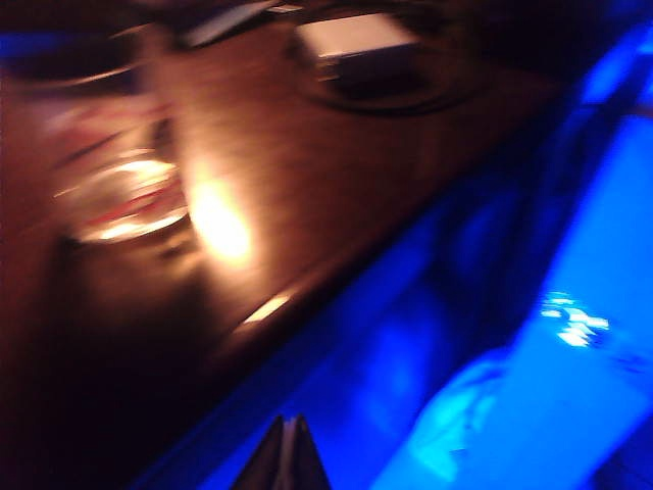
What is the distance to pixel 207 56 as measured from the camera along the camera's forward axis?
45.6cm

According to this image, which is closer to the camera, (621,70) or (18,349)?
(18,349)

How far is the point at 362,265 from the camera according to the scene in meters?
0.251

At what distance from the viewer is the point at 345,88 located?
397 mm

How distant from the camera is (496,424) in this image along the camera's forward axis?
0.541 m

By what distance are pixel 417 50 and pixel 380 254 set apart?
0.285 meters

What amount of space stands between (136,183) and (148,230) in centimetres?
2.8

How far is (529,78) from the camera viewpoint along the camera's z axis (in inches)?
16.19

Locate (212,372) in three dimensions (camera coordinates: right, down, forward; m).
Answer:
(-0.051, 0.054, 0.197)

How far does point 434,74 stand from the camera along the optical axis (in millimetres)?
417

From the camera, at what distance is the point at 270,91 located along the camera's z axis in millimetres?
395

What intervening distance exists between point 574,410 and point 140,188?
1.414ft

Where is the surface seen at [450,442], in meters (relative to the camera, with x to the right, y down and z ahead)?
(0.202, 0.340, 0.798)

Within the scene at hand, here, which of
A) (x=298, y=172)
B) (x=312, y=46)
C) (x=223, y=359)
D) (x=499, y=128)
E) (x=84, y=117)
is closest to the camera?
(x=223, y=359)

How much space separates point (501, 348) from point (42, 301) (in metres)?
0.858

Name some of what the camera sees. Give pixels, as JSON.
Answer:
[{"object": "blurred glass cup", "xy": [117, 194]}]

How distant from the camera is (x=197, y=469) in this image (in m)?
0.194

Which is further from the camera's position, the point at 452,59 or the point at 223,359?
the point at 452,59
